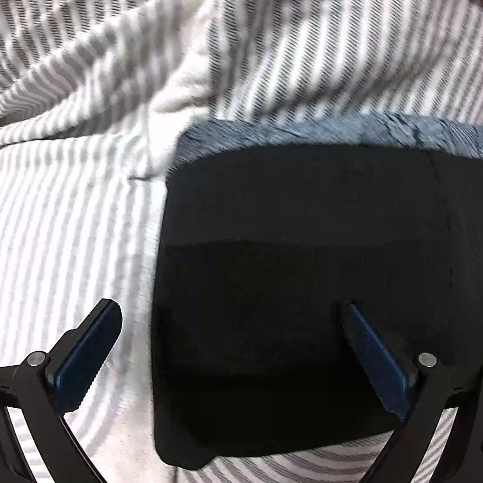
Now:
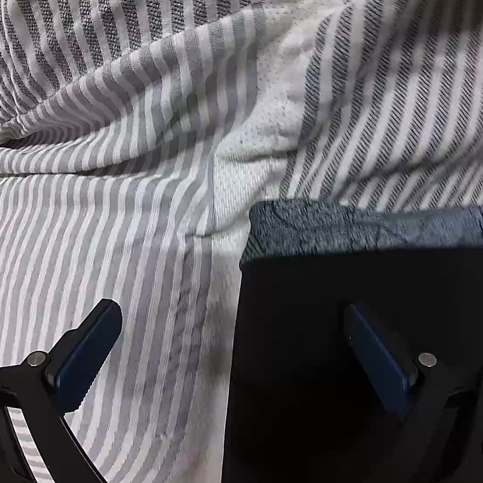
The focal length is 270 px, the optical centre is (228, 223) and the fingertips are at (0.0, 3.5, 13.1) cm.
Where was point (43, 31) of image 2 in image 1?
[18, 24]
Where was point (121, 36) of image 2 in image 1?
[75, 23]
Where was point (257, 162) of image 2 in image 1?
[182, 110]
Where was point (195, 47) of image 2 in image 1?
[128, 25]
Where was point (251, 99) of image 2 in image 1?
[178, 63]
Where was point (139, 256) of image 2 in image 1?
[91, 195]
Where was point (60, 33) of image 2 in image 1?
[31, 24]
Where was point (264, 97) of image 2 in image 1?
[186, 58]
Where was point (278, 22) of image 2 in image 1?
[192, 0]
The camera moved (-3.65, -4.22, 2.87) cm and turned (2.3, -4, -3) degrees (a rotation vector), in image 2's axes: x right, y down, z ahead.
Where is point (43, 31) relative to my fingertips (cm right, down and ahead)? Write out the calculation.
Same point in image 1: (18, 24)
Lens distortion: too large to triangulate
Estimated depth ~ 12.2 cm
Right of the camera ~ -13.4 cm
Down from the camera ~ -13.9 cm
From the fingertips = (right, down, depth) - fingertips = (-13.4, -13.9, 12.2) - (0.0, 3.5, 13.1) = (-13.4, -17.4, -0.9) cm
Between the fingers? no
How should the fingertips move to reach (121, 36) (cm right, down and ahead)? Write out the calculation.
Same point in image 1: (75, 23)
Lens distortion: too large to triangulate
Estimated depth ~ 13.5 cm
Right of the camera ~ -7.0 cm
Down from the camera ~ -12.3 cm
From the fingertips = (right, down, depth) - fingertips = (-7.0, -12.3, 13.5) - (0.0, 3.5, 13.1) = (-7.0, -15.8, 0.4) cm
Between the fingers? no
